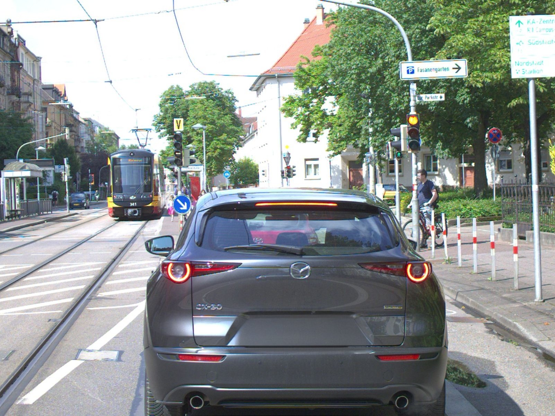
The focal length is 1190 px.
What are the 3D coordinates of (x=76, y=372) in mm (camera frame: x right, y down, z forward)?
(-1664, 1352, 9822)

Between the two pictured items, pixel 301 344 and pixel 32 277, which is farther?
pixel 32 277

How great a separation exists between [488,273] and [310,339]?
1302cm

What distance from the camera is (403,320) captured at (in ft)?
21.4

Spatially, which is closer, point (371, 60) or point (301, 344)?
point (301, 344)

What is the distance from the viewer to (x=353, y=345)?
6591 millimetres

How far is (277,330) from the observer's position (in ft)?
21.7

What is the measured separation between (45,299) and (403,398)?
10.7 meters

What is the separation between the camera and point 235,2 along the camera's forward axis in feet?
85.7

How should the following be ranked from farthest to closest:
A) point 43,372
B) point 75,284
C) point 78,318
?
point 75,284 → point 78,318 → point 43,372

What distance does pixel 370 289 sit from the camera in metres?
6.50

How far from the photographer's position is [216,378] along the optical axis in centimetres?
644

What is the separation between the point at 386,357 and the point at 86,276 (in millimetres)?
14237

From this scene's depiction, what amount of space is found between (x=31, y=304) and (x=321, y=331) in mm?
9769

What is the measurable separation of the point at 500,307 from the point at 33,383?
7.22 meters

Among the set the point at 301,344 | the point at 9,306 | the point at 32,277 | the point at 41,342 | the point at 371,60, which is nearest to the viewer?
the point at 301,344

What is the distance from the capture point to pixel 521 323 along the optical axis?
13192 mm

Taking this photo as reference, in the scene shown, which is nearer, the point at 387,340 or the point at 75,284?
the point at 387,340

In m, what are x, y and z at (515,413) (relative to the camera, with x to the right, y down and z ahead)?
(1.67, 1.44, 8.37)

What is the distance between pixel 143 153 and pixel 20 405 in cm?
4946

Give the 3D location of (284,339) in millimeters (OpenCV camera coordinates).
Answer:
(42, 731, 6648)

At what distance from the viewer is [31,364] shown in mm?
10246

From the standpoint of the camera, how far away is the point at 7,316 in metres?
14.3
